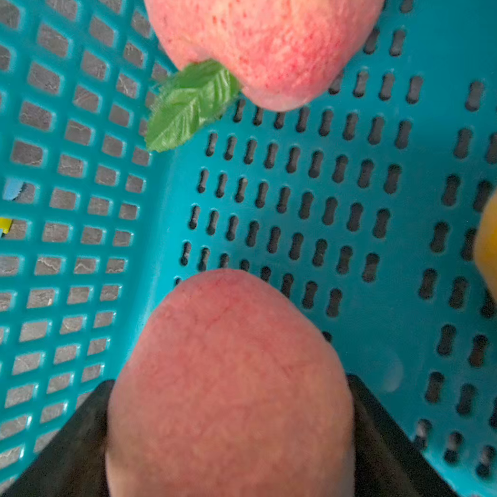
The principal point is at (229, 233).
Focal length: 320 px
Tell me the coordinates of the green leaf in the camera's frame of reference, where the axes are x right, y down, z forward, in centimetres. (-1.3, -4.2, 11.6)
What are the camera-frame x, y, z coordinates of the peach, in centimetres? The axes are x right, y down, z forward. (0.0, 2.6, 7.5)
